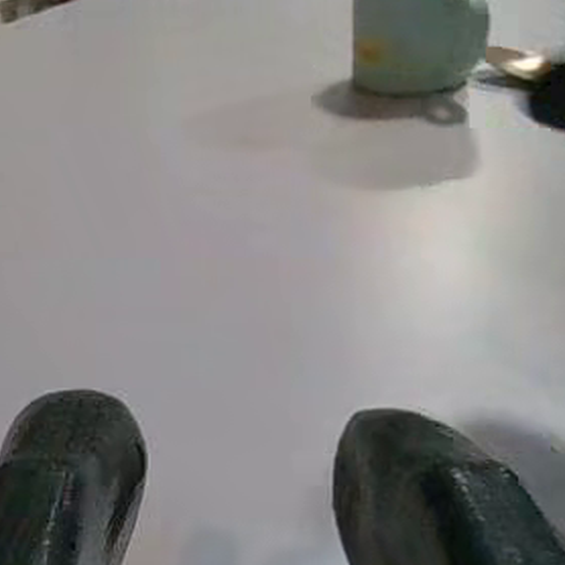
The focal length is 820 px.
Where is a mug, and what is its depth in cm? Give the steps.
Location: (419, 5)
Edge pixels: (354, 19), (488, 19)
Size in pixels = 488 - 354 = 134 px
True size: about 8.0 cm
Distance = focal length * true size / size in pixels = 820 * 8.0 / 134 = 49.0 cm
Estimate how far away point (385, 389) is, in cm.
28.9
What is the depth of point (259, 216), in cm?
41.3
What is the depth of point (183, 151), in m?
0.495
